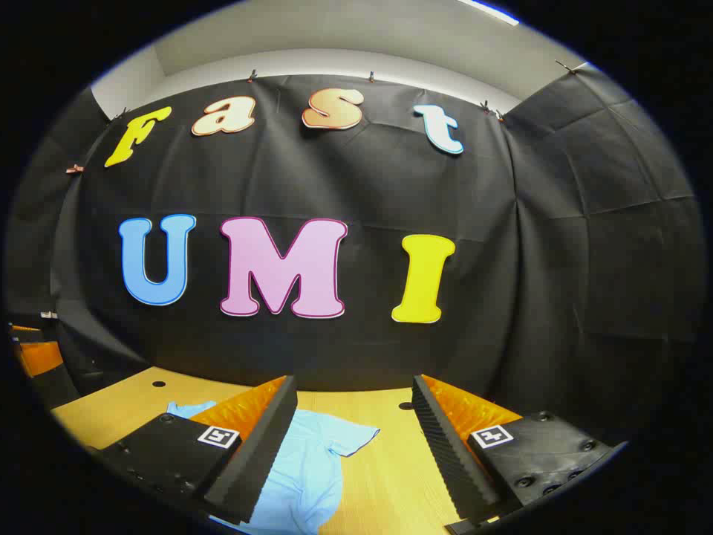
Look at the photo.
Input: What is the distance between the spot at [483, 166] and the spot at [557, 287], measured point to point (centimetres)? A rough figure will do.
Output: 58 cm
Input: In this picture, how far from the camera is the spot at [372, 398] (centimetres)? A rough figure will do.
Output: 69 cm
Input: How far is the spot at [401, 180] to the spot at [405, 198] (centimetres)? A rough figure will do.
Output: 7 cm
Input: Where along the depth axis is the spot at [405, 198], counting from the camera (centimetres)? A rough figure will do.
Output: 71 cm
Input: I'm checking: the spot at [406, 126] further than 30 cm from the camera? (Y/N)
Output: Y
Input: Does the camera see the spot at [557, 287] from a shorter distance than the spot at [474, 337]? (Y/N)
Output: Y
